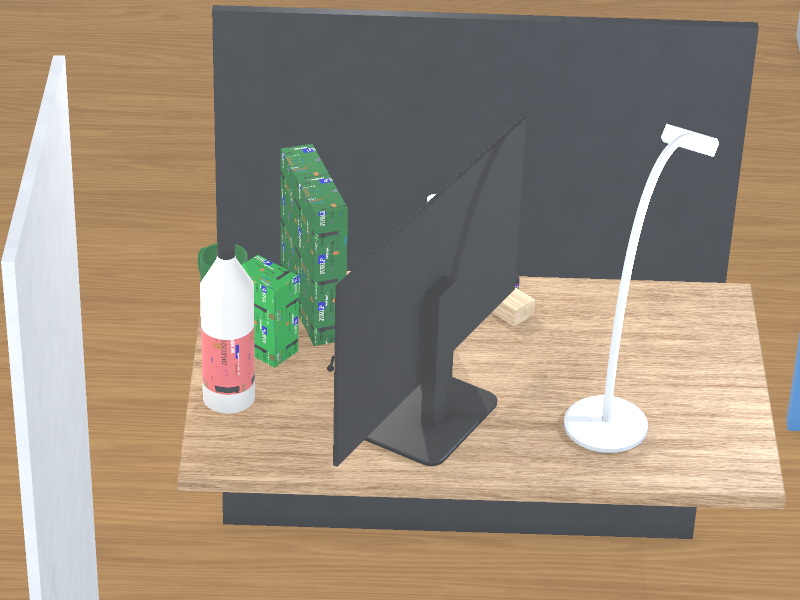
Question: Where along the depth axis is pixel 383,368, counting from the camera in centimeters? A rough figure will do.
Answer: About 393 centimetres

Question: Estimate depth: the box located at 274,310. Report lengths in centimeters. A rough figure will do.
Answer: About 418 centimetres

Question: Range to the monitor located at 427,313 in centimeters? A rough figure will do.
Answer: About 399 centimetres

Question: How much distance separates the camera from the bottle located at 227,334 in centimeters? A rough figure will do.
Answer: About 405 centimetres

Question: Roughly how far is the bottle located at 227,334 from the box located at 274,310 in the actual scene in centimeters? A rough figure will do.
Answer: About 15 centimetres

Question: Estimate depth: pixel 275,211. Report lengths in centimeters. A rough figure will do.
Answer: About 482 centimetres

